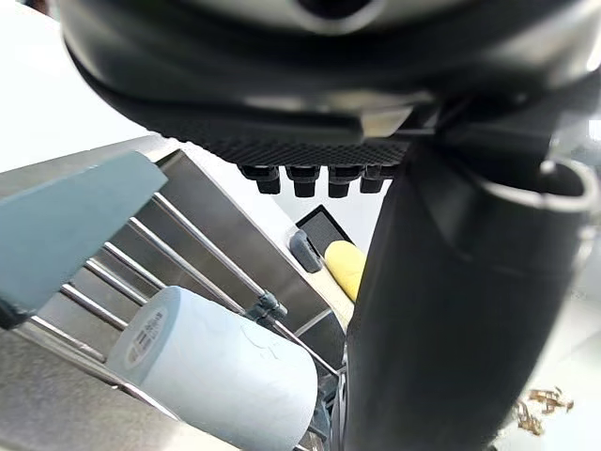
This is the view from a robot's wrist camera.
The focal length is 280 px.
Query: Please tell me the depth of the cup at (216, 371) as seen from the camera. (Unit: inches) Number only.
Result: 5.9
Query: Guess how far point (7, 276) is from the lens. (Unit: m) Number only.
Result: 0.072
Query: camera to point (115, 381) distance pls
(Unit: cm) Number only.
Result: 10.2
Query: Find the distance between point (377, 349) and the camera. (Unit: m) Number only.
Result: 0.063
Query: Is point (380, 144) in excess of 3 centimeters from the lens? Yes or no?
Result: yes
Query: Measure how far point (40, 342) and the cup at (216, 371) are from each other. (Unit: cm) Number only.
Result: 8.7
